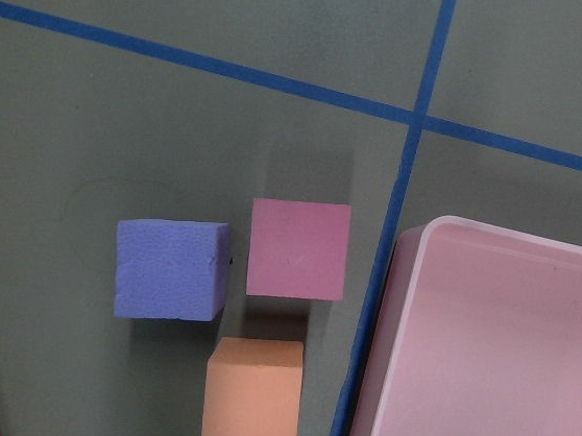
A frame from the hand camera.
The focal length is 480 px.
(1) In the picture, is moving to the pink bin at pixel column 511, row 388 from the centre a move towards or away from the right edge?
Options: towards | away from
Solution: towards
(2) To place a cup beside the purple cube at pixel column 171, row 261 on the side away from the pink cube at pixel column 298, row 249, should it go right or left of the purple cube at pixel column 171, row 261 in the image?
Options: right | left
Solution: left
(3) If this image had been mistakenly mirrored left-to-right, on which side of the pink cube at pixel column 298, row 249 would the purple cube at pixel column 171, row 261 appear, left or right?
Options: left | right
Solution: right
